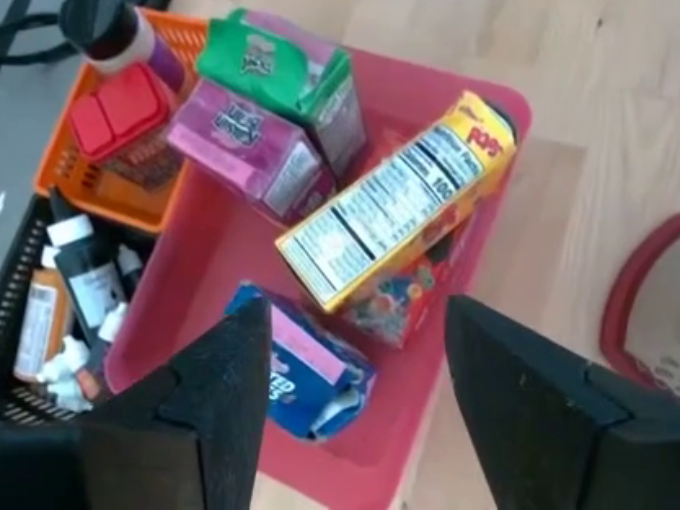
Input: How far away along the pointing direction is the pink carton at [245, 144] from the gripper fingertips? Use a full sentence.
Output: The fingertips would come level with the pink carton at [245, 144] after a forward move of 0.171 metres.
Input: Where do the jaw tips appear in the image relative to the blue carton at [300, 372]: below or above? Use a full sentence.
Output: The jaw tips appear above the blue carton at [300, 372] in the image.
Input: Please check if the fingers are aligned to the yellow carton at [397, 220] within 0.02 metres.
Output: No.
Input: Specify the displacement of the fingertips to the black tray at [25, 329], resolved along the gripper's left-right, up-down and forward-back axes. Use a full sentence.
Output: The three-part move needed to put the fingertips on the black tray at [25, 329] is 0.208 metres left, 0.142 metres down and 0.224 metres forward.
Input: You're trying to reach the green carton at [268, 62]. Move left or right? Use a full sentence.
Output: From the hand's current position, the green carton at [268, 62] is to the left.
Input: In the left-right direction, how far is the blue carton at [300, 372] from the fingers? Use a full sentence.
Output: The lateral move that lines the hand up with the blue carton at [300, 372] is 0.013 metres left.
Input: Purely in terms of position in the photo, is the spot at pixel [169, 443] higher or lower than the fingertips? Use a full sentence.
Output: The spot at pixel [169, 443] is lower in the photo.
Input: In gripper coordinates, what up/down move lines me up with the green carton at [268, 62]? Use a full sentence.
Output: In gripper coordinates, the vertical correction needed to align with the green carton at [268, 62] is 0.040 metres up.
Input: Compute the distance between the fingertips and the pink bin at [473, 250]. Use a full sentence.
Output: The separation between the fingertips and the pink bin at [473, 250] measures 0.199 metres.
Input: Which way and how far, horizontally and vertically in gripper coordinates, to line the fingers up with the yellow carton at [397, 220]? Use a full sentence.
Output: The sideways and vertical offset from the gripper's axis to the yellow carton at [397, 220] is 0.031 metres right and 0.027 metres down.
